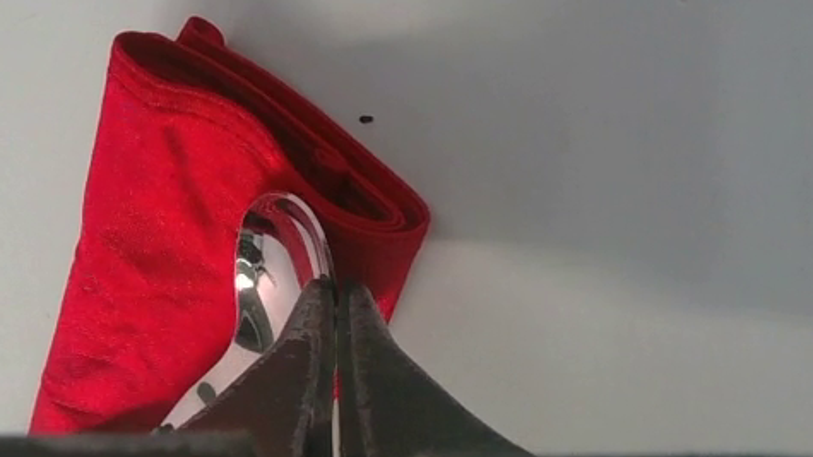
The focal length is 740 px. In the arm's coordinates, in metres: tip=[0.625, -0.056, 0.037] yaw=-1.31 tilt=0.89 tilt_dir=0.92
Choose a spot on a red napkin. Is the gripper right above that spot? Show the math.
Red napkin: at (214, 139)
Where the gripper would land: (393, 268)
Offset right in the picture ≈ -0.029 m
Offset up in the picture ≈ 0.030 m
Picture right, in the arm's axes = (cos(yaw), sin(yaw)) = (cos(-1.31), sin(-1.31)) = (0.258, -0.966)
Picture up, in the arm's axes = (-sin(yaw), cos(yaw)) = (0.966, 0.258)
Move = offset right × picture right + offset up × picture up = -0.029 × (0.258, -0.966) + 0.030 × (0.966, 0.258) = (0.021, 0.036) m
Target = tip + move = (0.625, -0.056) + (0.021, 0.036) = (0.646, -0.020) m
Length of the move = √(0.021² + 0.036²) = 0.042 m
Lined up (within 0.02 m)? 0.042 ≥ 0.02, so no
